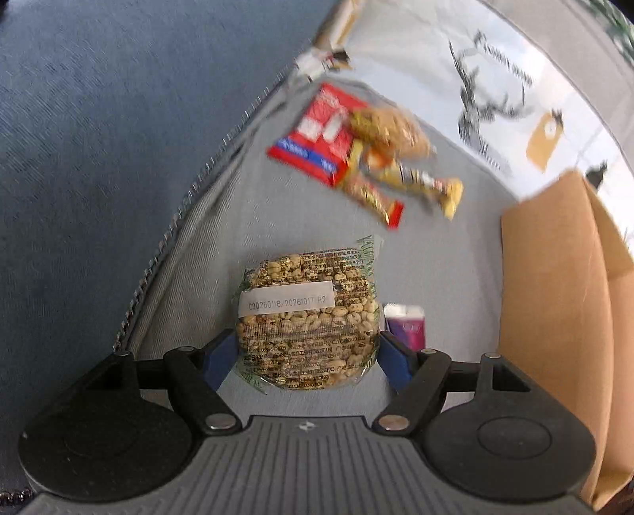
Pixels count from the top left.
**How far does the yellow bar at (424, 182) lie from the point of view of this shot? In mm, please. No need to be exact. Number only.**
249

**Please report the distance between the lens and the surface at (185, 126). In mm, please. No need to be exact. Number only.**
114

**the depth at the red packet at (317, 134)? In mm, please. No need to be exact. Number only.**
254

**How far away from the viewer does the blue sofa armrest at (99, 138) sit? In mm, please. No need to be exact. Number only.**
68

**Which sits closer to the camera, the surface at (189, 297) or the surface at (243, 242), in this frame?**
surface at (189, 297)

